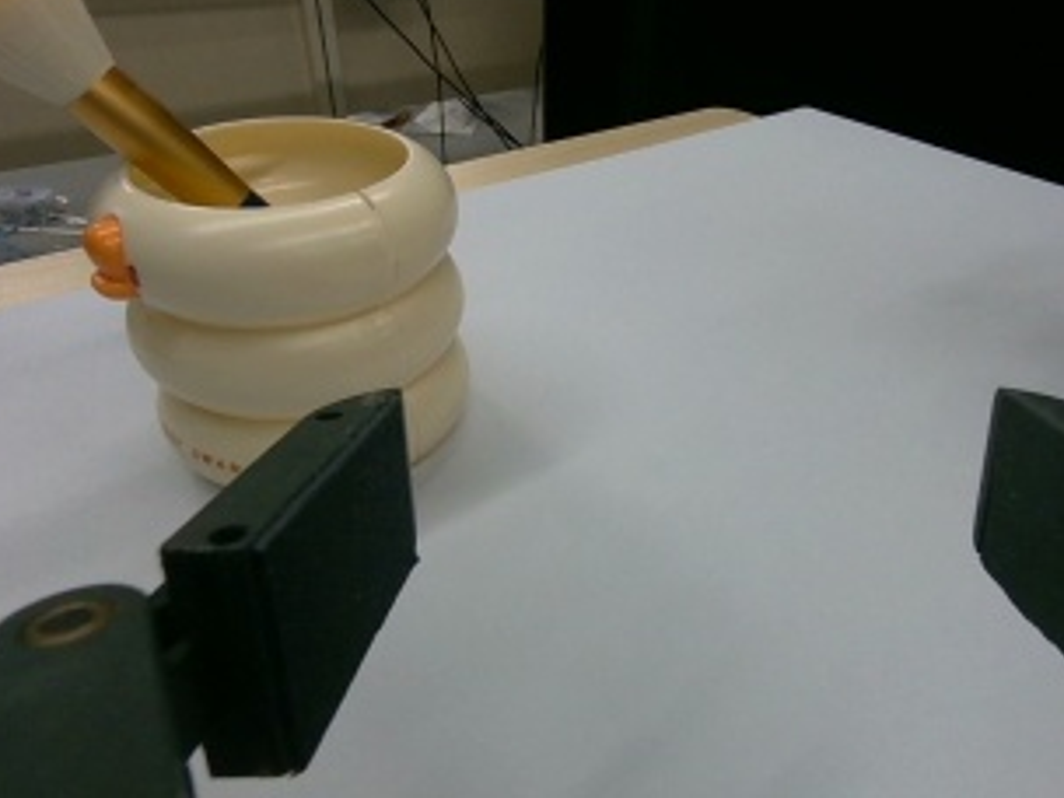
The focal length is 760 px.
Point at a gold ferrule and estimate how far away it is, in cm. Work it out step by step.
Position in the image: (120, 110)
Edges: (144, 174), (184, 126)
Span in the image = √((184 − 144)² + (174 − 126)²) = 62 px
Physical span ≈ 1.8 cm
Depth = focal length × physical span / span in the image = 760 × 1.8 / 62 = 22.1 cm
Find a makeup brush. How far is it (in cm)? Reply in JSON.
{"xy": [12, 22], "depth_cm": 18.8}
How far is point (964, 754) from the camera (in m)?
0.196
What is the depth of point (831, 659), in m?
0.218
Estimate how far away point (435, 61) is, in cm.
171.9
